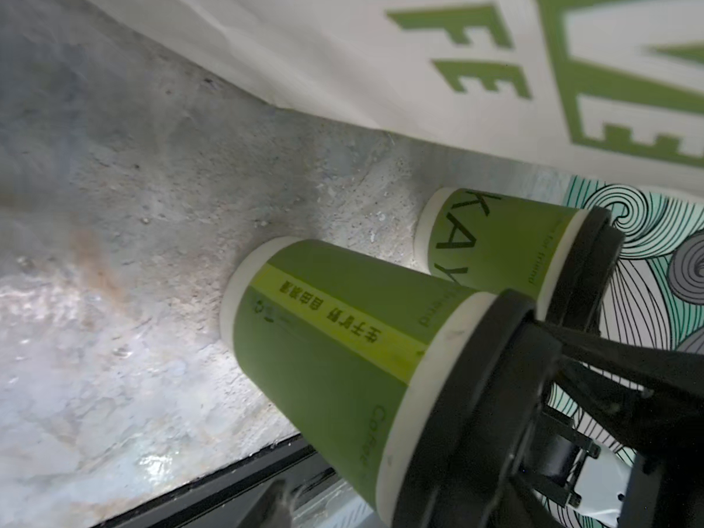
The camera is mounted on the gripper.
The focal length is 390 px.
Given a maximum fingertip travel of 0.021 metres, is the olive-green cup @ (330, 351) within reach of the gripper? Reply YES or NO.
NO
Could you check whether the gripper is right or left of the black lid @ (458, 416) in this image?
Left
